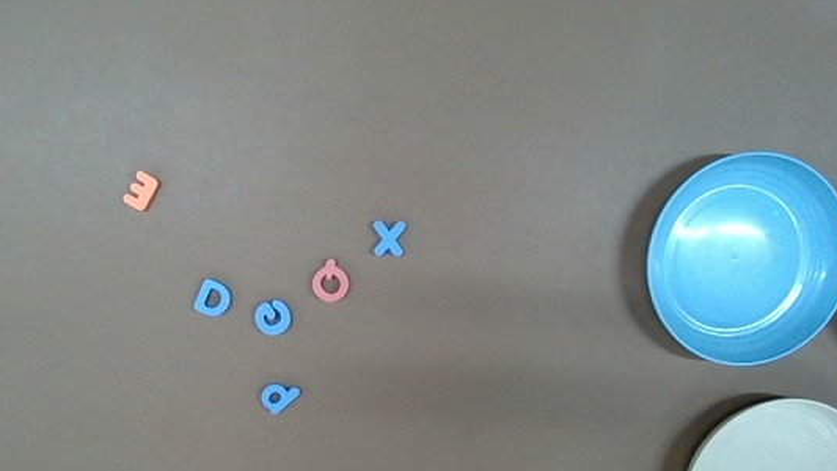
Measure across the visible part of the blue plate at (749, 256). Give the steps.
Actual span: about 19.9 cm
Opposite edges: (749, 153), (749, 365)
Span in the image = 365 - 153 = 212 px
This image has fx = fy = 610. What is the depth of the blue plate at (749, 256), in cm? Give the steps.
Depth = focal length * actual span / span in the image = 610 * 19.9 / 212 = 57.3 cm
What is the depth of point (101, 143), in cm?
53.8
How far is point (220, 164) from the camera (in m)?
0.546
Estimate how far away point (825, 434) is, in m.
0.599
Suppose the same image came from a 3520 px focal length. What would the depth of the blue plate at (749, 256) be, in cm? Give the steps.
Depth = focal length * actual span / span in the image = 3520 * 19.9 / 212 = 330.4 cm
